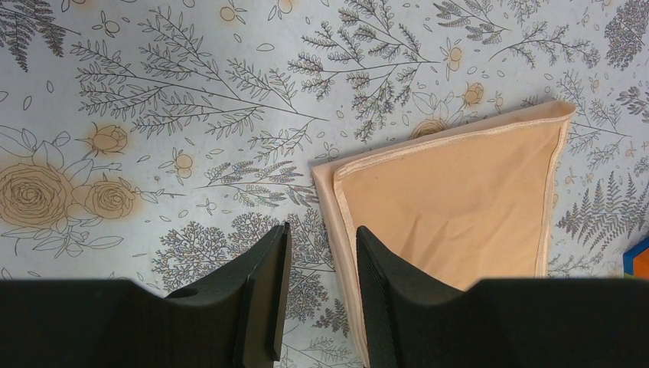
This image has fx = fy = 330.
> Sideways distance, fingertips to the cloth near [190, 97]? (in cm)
left: 8.5 cm
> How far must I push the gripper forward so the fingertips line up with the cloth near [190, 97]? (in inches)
3.8 in
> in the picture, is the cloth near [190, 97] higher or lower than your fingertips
higher
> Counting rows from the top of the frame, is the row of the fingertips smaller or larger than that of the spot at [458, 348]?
smaller
